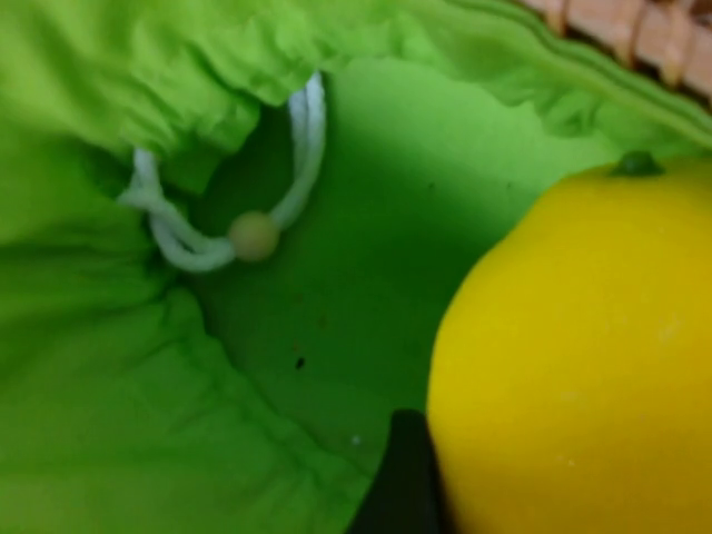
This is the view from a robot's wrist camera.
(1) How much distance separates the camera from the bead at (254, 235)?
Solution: The z-distance from the camera to the bead at (254, 235) is 171 mm.
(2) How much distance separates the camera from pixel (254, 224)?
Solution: The z-distance from the camera to pixel (254, 224) is 171 mm.
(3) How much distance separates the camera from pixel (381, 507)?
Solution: The z-distance from the camera to pixel (381, 507) is 84 mm.
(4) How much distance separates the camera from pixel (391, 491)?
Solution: The z-distance from the camera to pixel (391, 491) is 88 mm.
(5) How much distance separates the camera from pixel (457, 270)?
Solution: The z-distance from the camera to pixel (457, 270) is 166 mm.
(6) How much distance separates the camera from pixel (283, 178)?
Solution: The z-distance from the camera to pixel (283, 178) is 177 mm.
